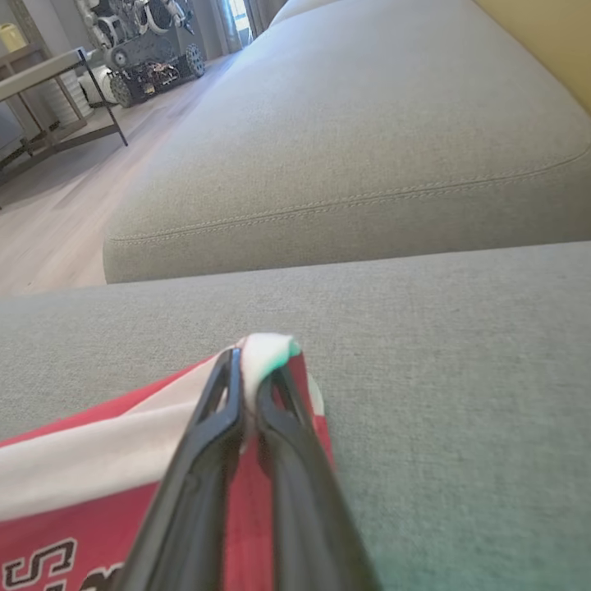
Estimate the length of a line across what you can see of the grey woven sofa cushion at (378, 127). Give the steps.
True size ≈ 50.8 cm
Edges: (162, 147), (582, 109)
Size in pixels = √((582 − 162)² + (147 − 109)²) = 422 px
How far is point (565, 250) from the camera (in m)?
0.208
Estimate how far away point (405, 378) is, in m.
0.169
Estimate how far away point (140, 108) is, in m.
2.686
